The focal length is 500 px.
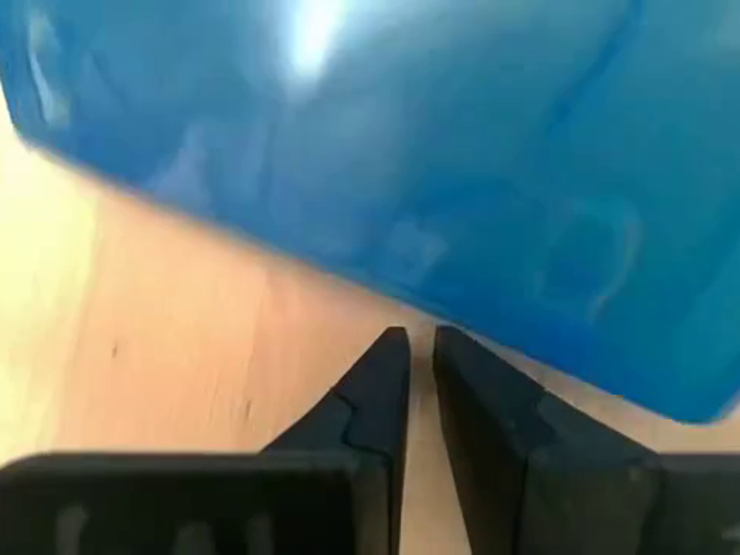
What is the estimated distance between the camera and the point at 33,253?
0.136 meters

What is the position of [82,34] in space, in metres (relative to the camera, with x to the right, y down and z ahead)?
(-0.078, -0.066, 0.134)

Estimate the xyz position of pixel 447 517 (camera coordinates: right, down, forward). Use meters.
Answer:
(0.016, 0.050, 0.103)

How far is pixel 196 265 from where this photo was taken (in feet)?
0.416

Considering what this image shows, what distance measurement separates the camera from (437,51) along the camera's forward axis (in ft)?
0.392

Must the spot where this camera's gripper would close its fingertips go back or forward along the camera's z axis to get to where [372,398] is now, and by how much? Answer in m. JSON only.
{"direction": "back", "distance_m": 0.038}

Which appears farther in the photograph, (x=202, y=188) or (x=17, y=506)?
(x=202, y=188)

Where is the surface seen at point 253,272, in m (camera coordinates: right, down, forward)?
(-0.029, -0.001, 0.124)

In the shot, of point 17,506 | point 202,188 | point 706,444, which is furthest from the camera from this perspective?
point 202,188

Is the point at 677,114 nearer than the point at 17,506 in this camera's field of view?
No

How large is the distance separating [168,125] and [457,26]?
3.05 inches

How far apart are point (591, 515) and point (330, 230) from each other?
88 millimetres

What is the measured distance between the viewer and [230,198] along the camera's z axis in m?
0.127

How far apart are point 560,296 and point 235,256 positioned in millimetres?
78

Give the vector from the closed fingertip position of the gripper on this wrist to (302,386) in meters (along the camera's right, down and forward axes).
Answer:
(-0.027, 0.007, 0.007)

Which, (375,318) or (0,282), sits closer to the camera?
(375,318)

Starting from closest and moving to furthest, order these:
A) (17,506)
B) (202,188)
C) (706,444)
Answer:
(17,506), (706,444), (202,188)

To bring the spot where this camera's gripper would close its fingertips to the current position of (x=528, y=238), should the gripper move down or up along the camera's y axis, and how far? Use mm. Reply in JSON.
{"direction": "up", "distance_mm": 27}

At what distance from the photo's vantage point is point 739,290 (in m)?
0.105

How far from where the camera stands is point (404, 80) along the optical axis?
12.0 cm

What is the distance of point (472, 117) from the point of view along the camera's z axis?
11.7 centimetres

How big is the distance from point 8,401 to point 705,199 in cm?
17.7

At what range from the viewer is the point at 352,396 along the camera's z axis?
7.2 cm

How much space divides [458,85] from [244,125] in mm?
54

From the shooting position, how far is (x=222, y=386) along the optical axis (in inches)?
4.71

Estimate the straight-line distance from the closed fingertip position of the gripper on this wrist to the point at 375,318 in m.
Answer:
0.015
